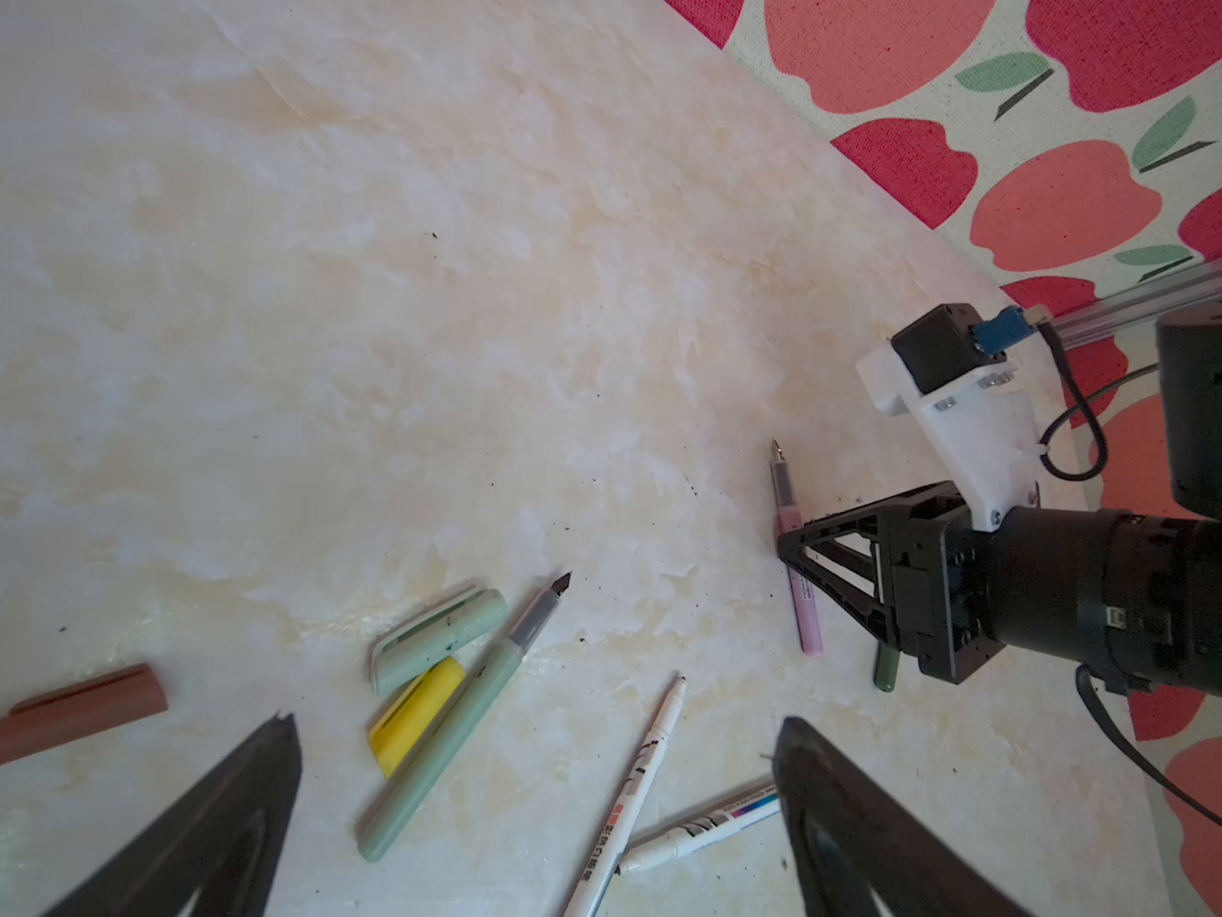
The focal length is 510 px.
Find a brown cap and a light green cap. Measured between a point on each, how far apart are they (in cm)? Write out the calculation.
Brown cap: pixel (66, 716), depth ≈ 14.6 cm
Light green cap: pixel (441, 636), depth ≈ 19.7 cm
Difference across the image ≈ 9.7 cm
Depth difference = 19.7 − 14.6 = 5.1 cm
Distance = √(difference across the image² + depth difference²) = √(9.7² + 5.1²) = 11.0 cm
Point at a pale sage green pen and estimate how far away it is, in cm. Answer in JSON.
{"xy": [456, 731], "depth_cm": 19.4}
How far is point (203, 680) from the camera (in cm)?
16.9
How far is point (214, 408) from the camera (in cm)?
18.9
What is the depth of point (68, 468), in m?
0.165
